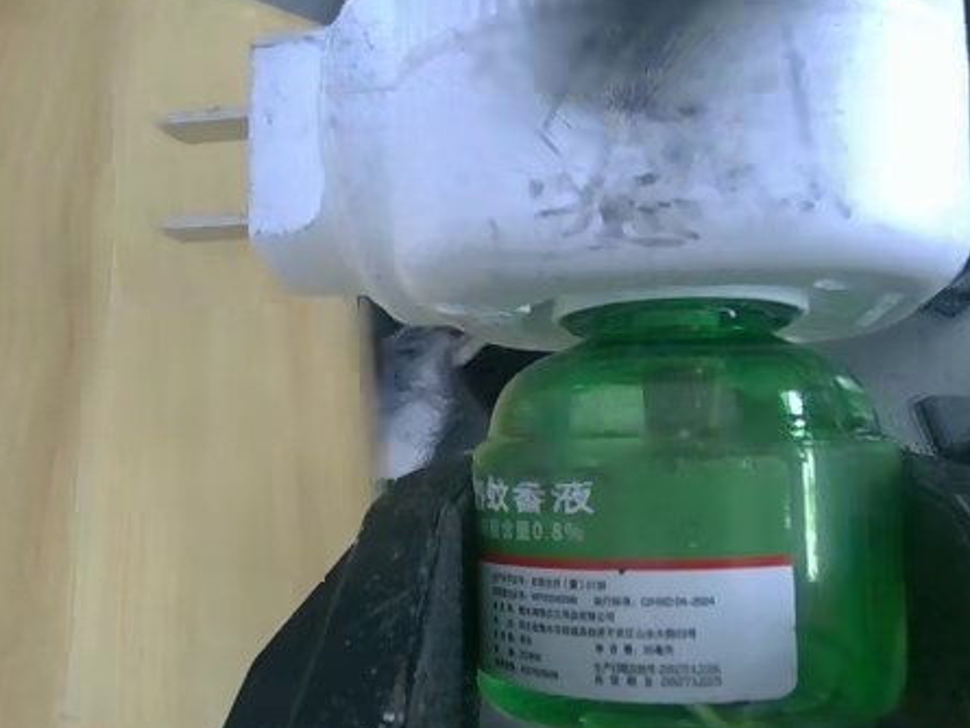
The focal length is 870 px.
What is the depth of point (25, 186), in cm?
33.0
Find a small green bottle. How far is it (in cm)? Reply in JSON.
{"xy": [687, 478], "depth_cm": 7.2}
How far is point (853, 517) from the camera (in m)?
0.076
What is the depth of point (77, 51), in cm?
38.0
